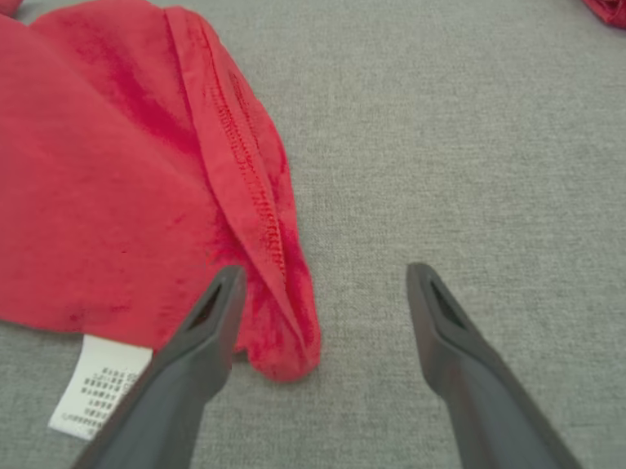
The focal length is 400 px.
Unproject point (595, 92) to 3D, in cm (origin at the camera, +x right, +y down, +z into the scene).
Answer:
(14.0, -7.0, 19.9)

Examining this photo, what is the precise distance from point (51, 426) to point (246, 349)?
2.72 inches

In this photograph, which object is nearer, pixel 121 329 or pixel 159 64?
pixel 121 329

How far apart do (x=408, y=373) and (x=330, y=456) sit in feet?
0.110

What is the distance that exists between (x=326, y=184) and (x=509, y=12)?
199 millimetres

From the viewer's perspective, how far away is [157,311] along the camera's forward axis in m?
0.130

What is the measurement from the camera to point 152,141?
0.168 m

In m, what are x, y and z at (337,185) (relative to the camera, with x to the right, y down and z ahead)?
(0.010, -0.020, 0.169)

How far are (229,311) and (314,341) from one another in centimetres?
4.0

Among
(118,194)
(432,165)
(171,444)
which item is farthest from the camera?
(432,165)

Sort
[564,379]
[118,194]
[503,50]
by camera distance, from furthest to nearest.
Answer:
1. [503,50]
2. [118,194]
3. [564,379]

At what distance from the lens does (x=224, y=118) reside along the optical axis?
166 mm

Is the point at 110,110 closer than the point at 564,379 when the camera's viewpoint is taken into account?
No

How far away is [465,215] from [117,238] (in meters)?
0.128

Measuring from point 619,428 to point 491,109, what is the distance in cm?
14.1

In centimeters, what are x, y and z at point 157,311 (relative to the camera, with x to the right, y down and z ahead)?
(-5.0, 2.5, 13.0)

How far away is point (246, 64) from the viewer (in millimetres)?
234

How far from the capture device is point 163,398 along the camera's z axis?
6.9cm

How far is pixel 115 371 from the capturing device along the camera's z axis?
0.432ft

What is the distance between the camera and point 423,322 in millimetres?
90

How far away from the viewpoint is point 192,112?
173mm

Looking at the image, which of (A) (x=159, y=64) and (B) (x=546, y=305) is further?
(A) (x=159, y=64)

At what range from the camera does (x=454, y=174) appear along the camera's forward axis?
16.9 cm
